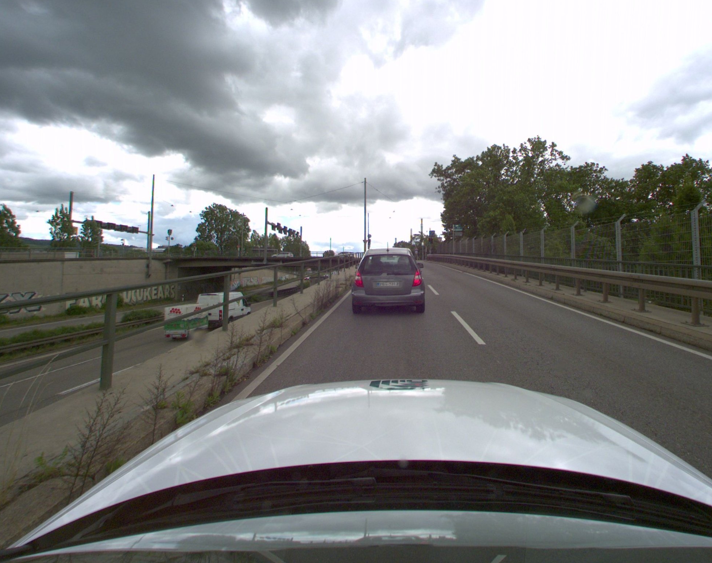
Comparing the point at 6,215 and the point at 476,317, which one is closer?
the point at 476,317

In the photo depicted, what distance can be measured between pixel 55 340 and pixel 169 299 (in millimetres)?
37098

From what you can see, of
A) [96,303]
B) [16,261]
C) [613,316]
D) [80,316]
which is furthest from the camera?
[96,303]

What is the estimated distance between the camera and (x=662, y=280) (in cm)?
633

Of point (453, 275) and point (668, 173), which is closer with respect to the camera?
point (453, 275)

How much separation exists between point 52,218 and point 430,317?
62992 millimetres

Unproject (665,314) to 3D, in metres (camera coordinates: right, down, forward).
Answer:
(6.22, 0.68, 6.53)

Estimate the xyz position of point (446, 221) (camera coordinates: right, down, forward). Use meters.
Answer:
(11.44, -7.26, 42.42)

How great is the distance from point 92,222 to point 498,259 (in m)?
62.9

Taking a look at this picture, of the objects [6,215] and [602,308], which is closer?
[602,308]

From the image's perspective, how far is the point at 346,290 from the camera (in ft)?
43.0

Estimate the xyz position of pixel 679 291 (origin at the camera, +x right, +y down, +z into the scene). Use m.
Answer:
(5.93, 0.20, 5.87)

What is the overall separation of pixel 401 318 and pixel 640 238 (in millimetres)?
6423

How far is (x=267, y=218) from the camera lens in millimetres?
56805

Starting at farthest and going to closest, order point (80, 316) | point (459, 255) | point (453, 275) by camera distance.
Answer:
point (80, 316) > point (459, 255) > point (453, 275)

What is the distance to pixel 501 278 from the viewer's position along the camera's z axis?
15497 millimetres

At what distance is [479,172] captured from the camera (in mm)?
33903

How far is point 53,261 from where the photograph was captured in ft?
130

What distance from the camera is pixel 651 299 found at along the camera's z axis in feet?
24.7

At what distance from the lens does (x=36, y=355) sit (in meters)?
21.1

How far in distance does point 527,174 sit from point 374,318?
116ft

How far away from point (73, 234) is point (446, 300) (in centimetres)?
7157

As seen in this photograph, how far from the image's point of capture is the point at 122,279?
161 feet
